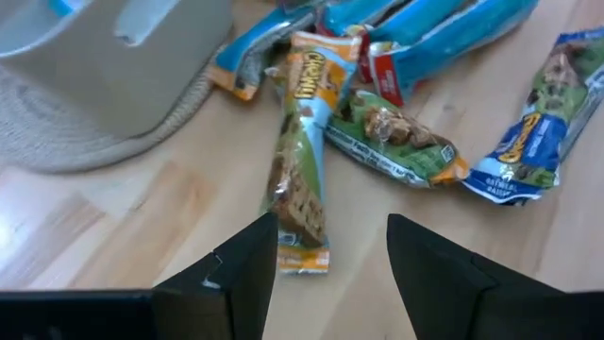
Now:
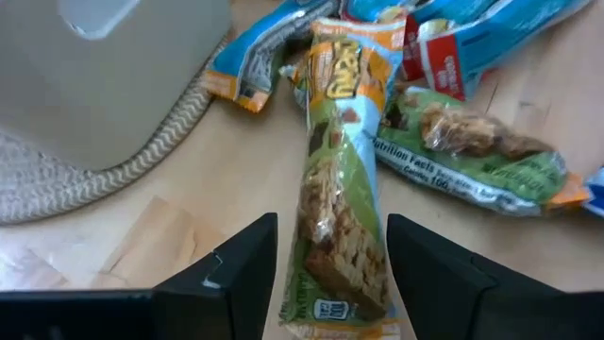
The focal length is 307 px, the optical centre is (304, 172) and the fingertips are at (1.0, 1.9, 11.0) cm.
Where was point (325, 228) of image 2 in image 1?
[284, 186]
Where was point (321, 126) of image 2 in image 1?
[288, 116]
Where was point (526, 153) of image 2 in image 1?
[426, 145]
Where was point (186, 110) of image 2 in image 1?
[193, 95]
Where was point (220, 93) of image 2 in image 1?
[220, 84]
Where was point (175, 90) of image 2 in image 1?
[185, 78]
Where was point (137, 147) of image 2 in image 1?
[155, 122]
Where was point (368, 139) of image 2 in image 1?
[318, 129]
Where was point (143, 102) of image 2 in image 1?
[162, 89]
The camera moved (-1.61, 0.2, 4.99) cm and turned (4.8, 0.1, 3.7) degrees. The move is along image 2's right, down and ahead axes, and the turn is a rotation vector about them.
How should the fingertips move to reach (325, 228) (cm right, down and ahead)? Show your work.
Same point in image 1: (284, 186)
Lens distortion: small
With the camera's turn undone = (284, 186) rotated by (-4.8, -0.1, -3.7) degrees = (285, 213)
Parallax in x = 285 - 325 = -40 px
Pixels from centre = 285 - 304 = -19 px
Depth = (focal length * move right - pixels from centre * move ahead) / parallax = (307 * (-1.61) - (-19) * 4.99) / (-40) = (-494.27 - (-94.81)) / (-40) = -399.46 / (-40) = 10.0 cm
Right of the camera = (x - centre x) * depth / focal length = (325 - 304) * 10.0 / 307 = 0.7 cm
Down from the camera = (y - centre y) * depth / focal length = (228 - 172) * 10.0 / 307 = 1.8 cm
Offset = (right, down, depth) - fingertips = (0.7, 1.8, 10.0) - (1.0, 1.9, 11.0) = (-0.3, -0.1, -1.0) cm
Would the fingertips close on that exact spot? yes
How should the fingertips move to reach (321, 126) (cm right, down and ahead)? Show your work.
Same point in image 1: (288, 116)
Lens distortion: small
With the camera's turn undone = (288, 116) rotated by (-4.8, -0.1, -3.7) degrees = (285, 143)
Parallax in x = 285 - 321 = -36 px
Pixels from centre = 285 - 304 = -19 px
Depth = (focal length * move right - pixels from centre * move ahead) / parallax = (307 * (-1.61) - (-19) * 4.99) / (-36) = (-494.27 - (-94.81)) / (-36) = -399.46 / (-36) = 11.1 cm
Right of the camera = (x - centre x) * depth / focal length = (321 - 304) * 11.1 / 307 = 0.6 cm
Down from the camera = (y - centre y) * depth / focal length = (126 - 172) * 11.1 / 307 = -1.7 cm
Offset = (right, down, depth) - fingertips = (0.6, -1.7, 11.1) - (1.0, 1.9, 11.0) = (-0.4, -3.6, 0.1) cm
Would the fingertips close on that exact spot? no
